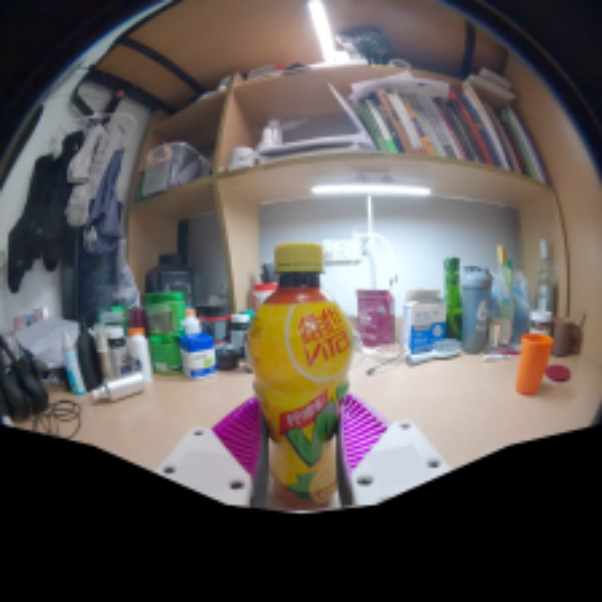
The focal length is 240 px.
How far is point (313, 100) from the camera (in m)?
0.56
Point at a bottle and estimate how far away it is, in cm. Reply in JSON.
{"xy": [299, 342], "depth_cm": 9.5}
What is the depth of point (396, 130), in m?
0.43
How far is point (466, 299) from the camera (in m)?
0.49
